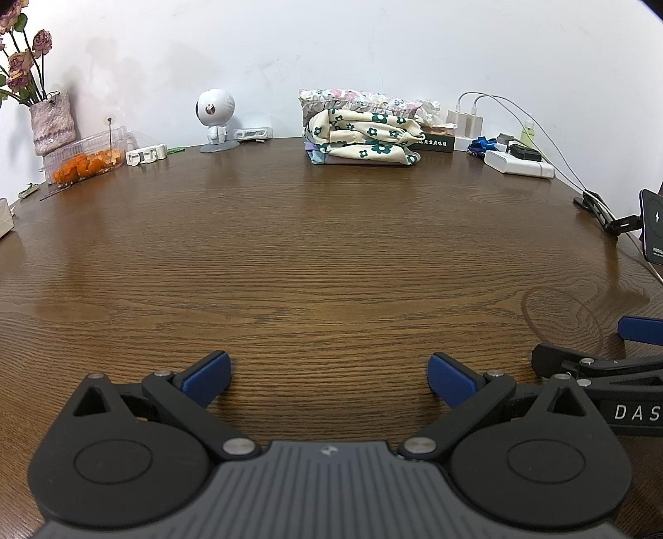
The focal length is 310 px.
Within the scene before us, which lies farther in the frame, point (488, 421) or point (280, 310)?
point (280, 310)

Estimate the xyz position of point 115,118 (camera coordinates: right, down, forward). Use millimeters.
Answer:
(-550, -406, 568)

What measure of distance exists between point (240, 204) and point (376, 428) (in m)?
0.277

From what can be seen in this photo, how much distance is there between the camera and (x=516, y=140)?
0.566 m

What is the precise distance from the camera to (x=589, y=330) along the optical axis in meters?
0.171

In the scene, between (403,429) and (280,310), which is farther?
(280,310)

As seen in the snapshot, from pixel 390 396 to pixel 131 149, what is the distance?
2.654 feet

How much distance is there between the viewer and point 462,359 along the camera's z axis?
6.29 inches

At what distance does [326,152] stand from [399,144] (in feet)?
0.368

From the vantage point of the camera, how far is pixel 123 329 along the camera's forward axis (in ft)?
0.563

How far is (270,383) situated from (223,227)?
0.184 meters

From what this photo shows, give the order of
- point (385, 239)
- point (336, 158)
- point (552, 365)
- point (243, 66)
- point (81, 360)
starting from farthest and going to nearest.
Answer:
point (243, 66) > point (336, 158) > point (385, 239) > point (81, 360) > point (552, 365)

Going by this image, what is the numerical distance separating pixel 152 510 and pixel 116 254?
28.4 cm

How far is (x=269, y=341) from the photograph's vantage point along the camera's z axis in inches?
6.75

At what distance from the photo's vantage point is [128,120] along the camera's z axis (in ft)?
1.900

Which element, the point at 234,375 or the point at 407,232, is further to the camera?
the point at 407,232

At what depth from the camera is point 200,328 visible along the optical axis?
17.7cm

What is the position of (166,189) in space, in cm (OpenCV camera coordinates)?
(-23.3, -12.5, 38.3)

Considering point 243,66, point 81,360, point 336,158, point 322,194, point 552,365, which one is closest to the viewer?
point 552,365

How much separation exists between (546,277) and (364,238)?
0.168 metres

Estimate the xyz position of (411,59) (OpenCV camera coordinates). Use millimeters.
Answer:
(172, -469, 529)

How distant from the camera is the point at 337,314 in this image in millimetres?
190

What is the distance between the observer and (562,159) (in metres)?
0.619
